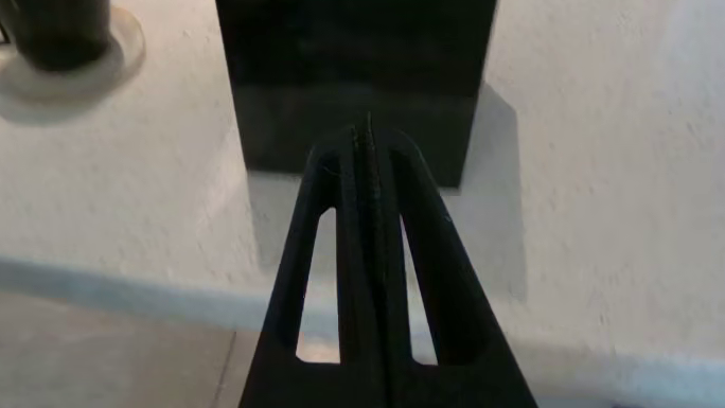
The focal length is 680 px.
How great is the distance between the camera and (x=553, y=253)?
0.388 meters

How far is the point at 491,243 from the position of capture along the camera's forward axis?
0.388 meters

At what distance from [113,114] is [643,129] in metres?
0.349

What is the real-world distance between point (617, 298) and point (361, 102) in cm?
17.0

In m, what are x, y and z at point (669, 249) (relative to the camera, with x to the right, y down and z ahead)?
(0.169, 0.025, 0.392)

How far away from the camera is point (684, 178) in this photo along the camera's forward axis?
0.425m

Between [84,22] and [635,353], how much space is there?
396 mm

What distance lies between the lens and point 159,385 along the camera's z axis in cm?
123.3

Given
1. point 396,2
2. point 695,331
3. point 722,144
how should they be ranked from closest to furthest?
point 396,2
point 695,331
point 722,144

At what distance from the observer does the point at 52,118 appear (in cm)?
45.0

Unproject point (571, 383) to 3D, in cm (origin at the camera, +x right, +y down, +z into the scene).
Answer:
(10.9, 9.4, 37.4)

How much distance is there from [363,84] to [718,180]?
0.769ft

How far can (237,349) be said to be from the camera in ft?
4.189

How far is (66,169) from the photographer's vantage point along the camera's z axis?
1.384 ft

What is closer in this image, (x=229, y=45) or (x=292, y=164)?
(x=229, y=45)

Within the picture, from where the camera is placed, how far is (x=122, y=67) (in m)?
0.482

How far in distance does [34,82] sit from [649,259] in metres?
0.417

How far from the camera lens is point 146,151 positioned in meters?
0.432

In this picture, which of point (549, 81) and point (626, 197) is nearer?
point (626, 197)

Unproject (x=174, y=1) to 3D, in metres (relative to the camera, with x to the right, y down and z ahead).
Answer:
(-0.151, -0.163, 0.533)

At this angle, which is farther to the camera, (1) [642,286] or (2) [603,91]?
(2) [603,91]

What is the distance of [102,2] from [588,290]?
365 mm

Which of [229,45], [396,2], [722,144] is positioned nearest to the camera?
[396,2]
